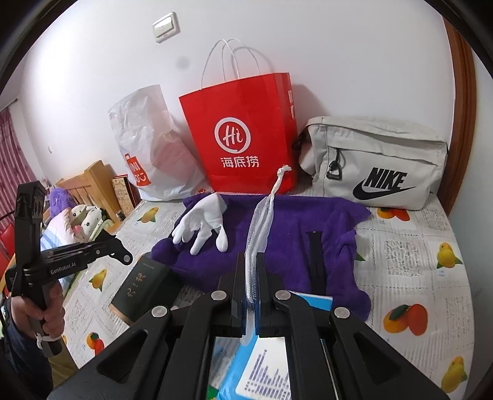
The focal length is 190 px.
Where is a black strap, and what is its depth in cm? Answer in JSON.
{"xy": [316, 262], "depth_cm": 28.6}
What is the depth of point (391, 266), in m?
0.246
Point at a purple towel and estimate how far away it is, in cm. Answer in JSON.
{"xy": [293, 228], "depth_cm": 35.6}
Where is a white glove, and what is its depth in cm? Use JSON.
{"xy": [203, 225], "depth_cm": 36.1}
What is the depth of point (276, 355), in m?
0.151
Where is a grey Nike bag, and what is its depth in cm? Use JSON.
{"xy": [379, 160], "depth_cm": 29.4}
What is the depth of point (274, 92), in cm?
30.0
